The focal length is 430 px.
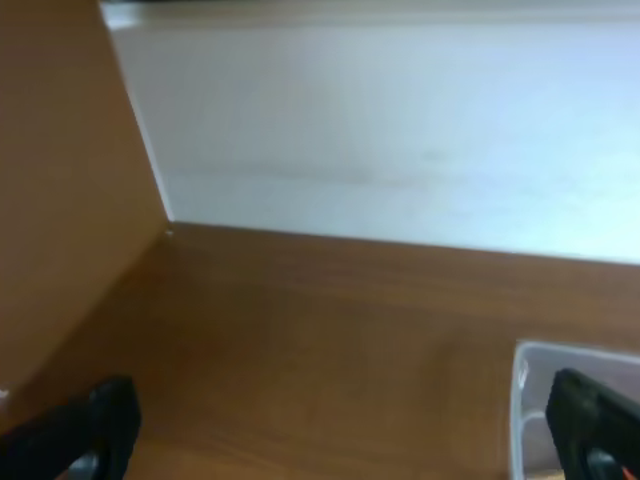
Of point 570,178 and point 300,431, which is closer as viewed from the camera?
point 300,431

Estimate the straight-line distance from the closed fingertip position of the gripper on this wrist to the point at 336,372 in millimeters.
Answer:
488

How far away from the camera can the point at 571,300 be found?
24.09 inches

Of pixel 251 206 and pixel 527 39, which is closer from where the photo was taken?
pixel 527 39

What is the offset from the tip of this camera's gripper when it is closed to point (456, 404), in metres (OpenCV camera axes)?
(0.158, 0.163, 0.411)

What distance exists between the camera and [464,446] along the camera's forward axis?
1.529ft

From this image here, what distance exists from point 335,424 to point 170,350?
0.877ft

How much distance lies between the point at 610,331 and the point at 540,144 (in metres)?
0.274

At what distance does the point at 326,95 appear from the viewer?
64.7 centimetres

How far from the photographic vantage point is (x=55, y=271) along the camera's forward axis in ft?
2.133

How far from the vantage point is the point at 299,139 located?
70.7 cm

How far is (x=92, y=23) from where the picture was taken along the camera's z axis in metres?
0.673

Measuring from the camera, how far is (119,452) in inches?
3.54

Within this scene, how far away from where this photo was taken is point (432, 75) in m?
0.583

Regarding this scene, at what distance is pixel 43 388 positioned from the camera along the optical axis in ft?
1.957

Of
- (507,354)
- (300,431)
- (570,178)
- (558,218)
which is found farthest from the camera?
(558,218)

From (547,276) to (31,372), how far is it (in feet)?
2.515

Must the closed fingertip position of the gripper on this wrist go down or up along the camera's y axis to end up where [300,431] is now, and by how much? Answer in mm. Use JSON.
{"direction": "down", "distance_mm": 189}

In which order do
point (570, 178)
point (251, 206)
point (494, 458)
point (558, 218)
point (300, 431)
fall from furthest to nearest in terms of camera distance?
point (251, 206) → point (558, 218) → point (570, 178) → point (300, 431) → point (494, 458)

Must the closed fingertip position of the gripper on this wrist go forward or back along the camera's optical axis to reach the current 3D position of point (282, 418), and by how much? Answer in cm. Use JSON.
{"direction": "forward", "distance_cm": 42.6}

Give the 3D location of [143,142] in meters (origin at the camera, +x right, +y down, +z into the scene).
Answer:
(-0.319, -0.178, 0.803)

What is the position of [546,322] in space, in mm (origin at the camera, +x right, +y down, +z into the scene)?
(317, 115, 587)

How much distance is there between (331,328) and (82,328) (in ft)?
1.255

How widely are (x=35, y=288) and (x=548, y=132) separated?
746 millimetres

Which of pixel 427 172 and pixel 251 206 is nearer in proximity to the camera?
pixel 427 172

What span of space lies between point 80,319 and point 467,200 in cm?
63.7

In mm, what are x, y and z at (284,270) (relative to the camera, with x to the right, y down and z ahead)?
(-59, 51, 738)
